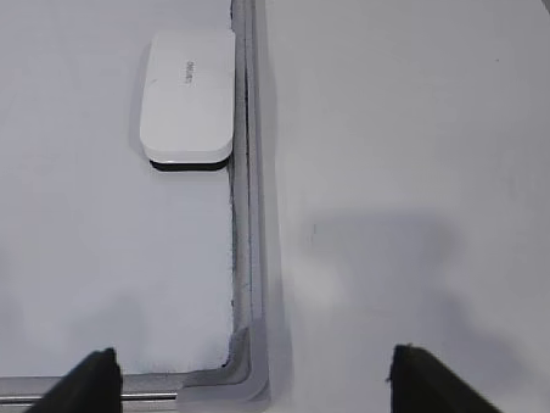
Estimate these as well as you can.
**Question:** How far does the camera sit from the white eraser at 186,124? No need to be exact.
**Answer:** It's roughly 39 centimetres from the lens.

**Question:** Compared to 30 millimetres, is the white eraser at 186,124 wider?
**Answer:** Yep.

